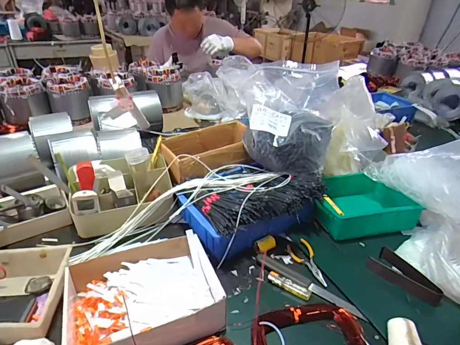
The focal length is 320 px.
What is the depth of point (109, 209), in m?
0.705
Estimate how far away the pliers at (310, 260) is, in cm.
66.7
